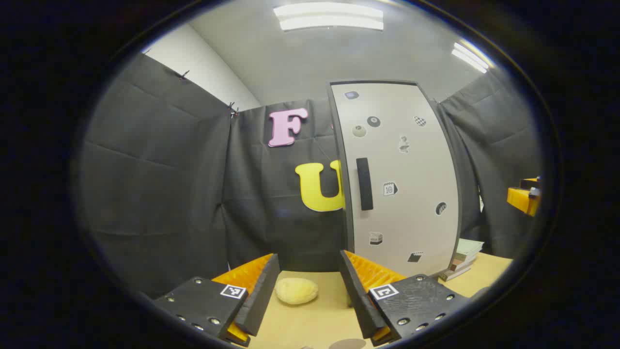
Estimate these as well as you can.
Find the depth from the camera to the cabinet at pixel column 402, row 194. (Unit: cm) Its depth is about 37.2 centimetres.
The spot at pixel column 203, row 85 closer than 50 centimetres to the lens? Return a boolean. False
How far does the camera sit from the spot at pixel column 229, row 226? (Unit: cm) Roughly 89.9 centimetres.
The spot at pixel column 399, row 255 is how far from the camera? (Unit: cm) It's 34.1 centimetres away.
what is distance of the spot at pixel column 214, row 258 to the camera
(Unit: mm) Somewhere near 707 millimetres.
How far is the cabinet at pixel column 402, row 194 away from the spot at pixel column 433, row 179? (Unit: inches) 4.7 inches
